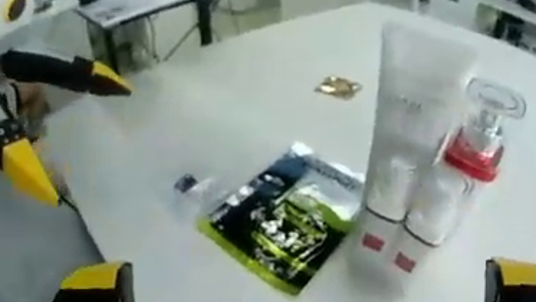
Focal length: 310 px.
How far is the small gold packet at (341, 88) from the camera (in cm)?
52.2
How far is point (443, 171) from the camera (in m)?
0.167
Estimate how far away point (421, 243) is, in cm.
17.4
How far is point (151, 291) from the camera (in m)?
0.206
